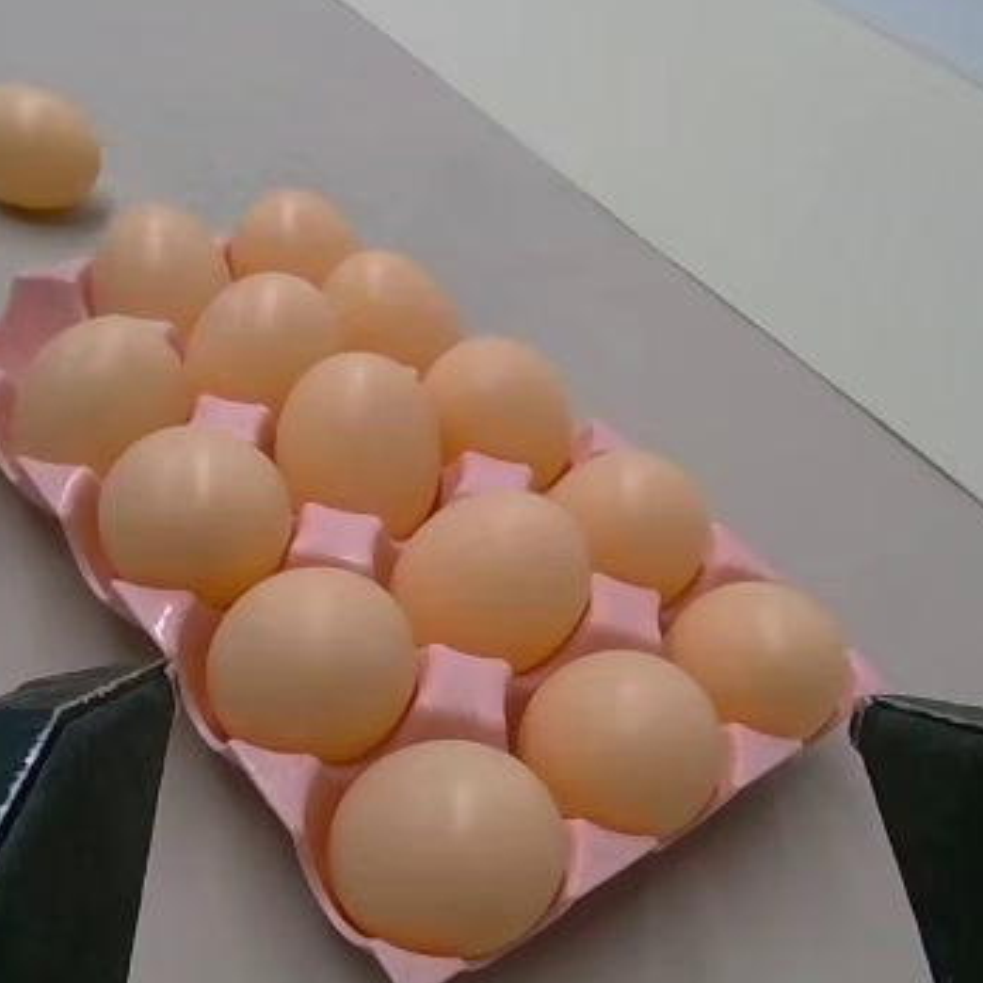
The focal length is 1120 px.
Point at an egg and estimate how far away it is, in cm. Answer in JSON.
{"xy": [447, 848], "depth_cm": 19.2}
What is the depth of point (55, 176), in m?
0.363
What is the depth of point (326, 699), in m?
0.209
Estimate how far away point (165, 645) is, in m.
0.222
